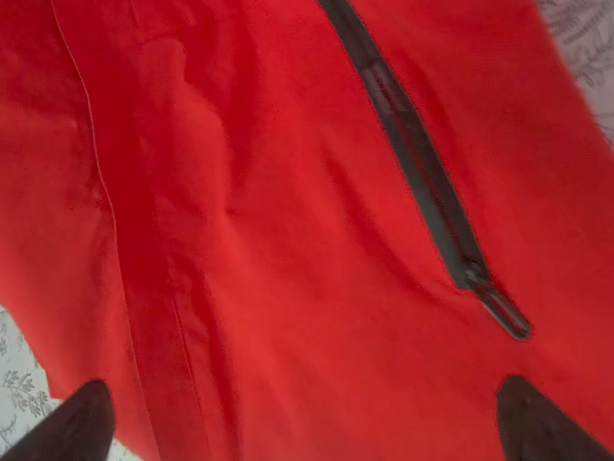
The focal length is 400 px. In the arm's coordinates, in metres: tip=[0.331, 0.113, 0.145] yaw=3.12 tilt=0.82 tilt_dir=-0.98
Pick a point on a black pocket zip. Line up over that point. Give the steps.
Black pocket zip: at (419, 160)
Where the gripper would land: (430, 333)
Error right in the picture ≈ 0.003 m
Error up in the picture ≈ 0.073 m
Picture right, in the arm's axes = (cos(yaw), sin(yaw)) = (cos(3.12), sin(3.12)) = (-1.000, 0.022)
Picture up, in the arm's axes = (-sin(yaw), cos(yaw)) = (-0.022, -1.000)
Move = error right × picture right + error up × picture up = 0.003 × (-1.000, 0.022) + 0.073 × (-0.022, -1.000) = (-0.005, -0.073) m
New position = tip + move = (0.331, 0.113) + (-0.005, -0.073) = (0.326, 0.040) m
Length of the move = √((-0.005)² + (-0.073)²) = 0.073 m
Lined up before the move (within 0.02 m)? 0.073 ≥ 0.02, so no
